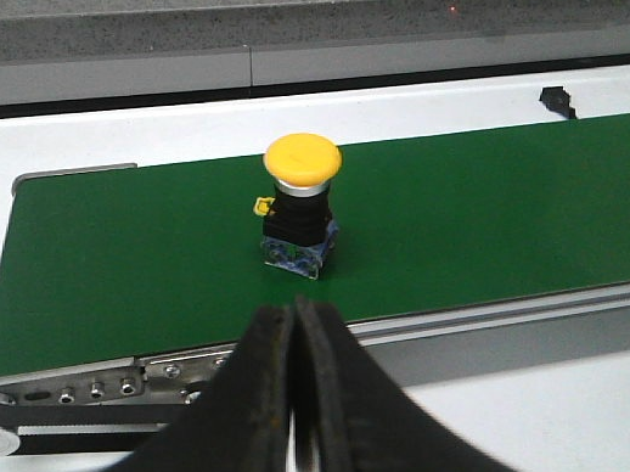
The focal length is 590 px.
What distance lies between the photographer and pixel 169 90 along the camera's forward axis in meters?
0.570

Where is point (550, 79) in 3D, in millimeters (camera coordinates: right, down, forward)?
(242, -162, 622)

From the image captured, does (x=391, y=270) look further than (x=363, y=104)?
No

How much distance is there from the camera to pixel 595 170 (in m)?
0.408

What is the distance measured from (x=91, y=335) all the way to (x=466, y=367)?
220 millimetres

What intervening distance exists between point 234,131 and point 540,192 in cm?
27.5

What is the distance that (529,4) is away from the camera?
56.2 centimetres

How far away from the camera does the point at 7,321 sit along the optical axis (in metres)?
0.305

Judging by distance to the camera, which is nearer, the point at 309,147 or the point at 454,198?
the point at 309,147

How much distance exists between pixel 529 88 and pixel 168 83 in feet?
1.183

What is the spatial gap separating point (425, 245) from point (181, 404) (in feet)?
0.533

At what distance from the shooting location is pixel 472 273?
1.118ft

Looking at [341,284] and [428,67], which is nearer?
[341,284]

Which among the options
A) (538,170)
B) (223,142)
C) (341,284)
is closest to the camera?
(341,284)

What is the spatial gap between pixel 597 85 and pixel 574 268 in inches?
13.69

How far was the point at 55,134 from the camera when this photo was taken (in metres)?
0.527

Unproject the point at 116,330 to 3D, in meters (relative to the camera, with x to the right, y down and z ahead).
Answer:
(-0.102, 0.048, 0.304)

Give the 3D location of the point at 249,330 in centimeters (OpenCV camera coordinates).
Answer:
(-1.2, 1.7, 10.6)

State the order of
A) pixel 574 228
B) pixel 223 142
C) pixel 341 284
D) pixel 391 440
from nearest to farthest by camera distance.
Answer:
1. pixel 391 440
2. pixel 341 284
3. pixel 574 228
4. pixel 223 142

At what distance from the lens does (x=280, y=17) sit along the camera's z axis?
0.525 m

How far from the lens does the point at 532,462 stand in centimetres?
33.7

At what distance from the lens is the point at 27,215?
359 mm

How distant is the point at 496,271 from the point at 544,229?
0.165 ft
